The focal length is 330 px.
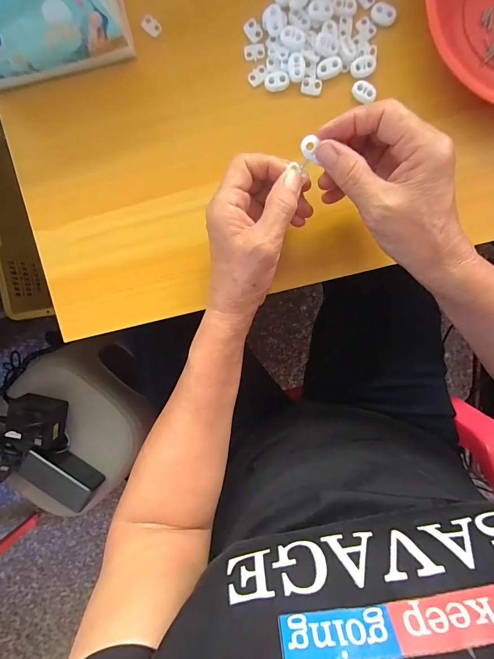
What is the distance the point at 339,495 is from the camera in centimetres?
26.0

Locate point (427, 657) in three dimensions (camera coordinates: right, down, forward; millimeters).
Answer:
(82, 149, 149)

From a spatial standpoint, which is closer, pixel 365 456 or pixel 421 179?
pixel 421 179

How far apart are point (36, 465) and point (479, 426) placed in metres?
0.66

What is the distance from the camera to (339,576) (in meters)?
0.18

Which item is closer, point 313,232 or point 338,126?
point 338,126

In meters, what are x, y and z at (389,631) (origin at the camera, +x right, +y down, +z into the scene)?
(0.069, 0.146, 0.159)

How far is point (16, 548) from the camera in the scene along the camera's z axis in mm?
907

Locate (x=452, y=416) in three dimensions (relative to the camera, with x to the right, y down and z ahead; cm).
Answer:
(27.4, 11.6, 43.7)

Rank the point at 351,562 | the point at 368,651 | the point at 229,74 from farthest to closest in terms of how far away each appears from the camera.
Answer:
1. the point at 229,74
2. the point at 351,562
3. the point at 368,651

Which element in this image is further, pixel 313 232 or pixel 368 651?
pixel 313 232

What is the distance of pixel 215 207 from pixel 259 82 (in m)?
0.15

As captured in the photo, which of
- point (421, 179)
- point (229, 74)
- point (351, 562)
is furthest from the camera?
point (229, 74)

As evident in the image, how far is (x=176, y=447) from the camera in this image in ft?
0.94

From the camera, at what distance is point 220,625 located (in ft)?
0.56

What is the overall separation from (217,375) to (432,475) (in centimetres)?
20.5

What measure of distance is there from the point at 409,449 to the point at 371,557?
0.18m

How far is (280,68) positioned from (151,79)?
12.0 cm

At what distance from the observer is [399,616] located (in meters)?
0.16

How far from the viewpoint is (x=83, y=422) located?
0.62m

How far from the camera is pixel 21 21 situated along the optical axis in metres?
0.25

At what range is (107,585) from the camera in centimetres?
24.4

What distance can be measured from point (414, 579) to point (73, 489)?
554mm
